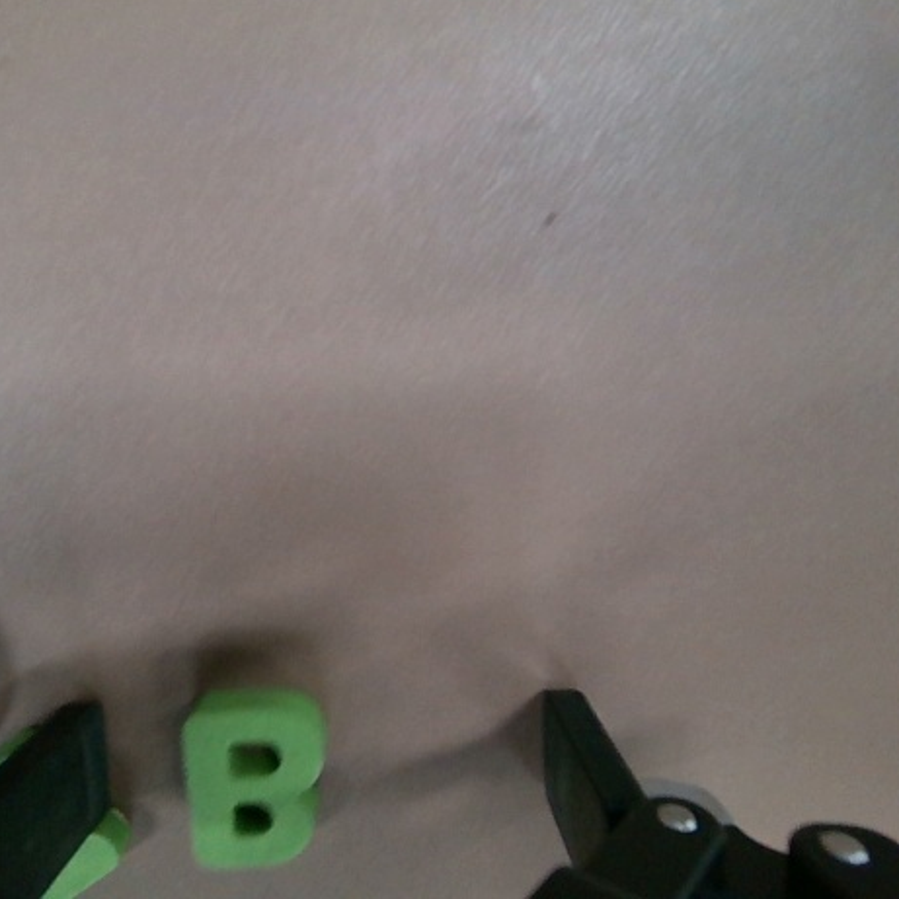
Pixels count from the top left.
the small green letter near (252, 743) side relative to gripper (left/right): Left.
